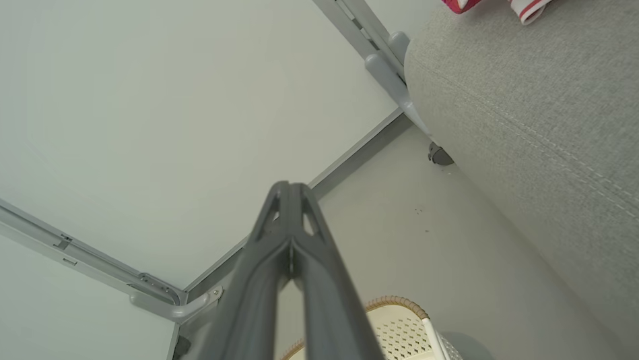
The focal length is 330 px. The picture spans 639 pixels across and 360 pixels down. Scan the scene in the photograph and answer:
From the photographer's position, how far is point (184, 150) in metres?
0.819

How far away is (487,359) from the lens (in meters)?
0.496

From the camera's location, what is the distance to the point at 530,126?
0.266 metres

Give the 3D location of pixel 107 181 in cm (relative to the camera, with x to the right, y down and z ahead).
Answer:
(-57.3, 0.6, 83.0)

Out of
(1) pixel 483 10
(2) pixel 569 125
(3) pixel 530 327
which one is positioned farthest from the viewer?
(3) pixel 530 327

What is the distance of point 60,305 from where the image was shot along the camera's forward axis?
0.758m

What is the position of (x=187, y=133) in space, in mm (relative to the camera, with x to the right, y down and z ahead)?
(-332, -115, 795)

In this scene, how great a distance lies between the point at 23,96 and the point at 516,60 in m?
0.936

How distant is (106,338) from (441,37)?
993mm

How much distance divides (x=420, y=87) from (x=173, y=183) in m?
0.692

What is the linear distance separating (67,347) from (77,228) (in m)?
0.330

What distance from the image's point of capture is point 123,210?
2.911 ft

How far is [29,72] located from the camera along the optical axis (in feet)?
2.116

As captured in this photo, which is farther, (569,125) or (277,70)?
(277,70)

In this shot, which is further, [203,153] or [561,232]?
[203,153]

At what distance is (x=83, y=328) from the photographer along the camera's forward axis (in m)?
0.774

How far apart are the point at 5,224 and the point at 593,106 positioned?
1.128 metres

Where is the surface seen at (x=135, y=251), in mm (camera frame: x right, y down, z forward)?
(-574, 225, 979)

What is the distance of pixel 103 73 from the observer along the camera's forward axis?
2.226ft

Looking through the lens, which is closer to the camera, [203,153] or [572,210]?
[572,210]

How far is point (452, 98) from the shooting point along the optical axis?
36.5 cm

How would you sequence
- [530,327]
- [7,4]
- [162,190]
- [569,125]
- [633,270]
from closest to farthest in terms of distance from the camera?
[633,270] < [569,125] < [530,327] < [7,4] < [162,190]

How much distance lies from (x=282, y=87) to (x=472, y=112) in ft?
1.716
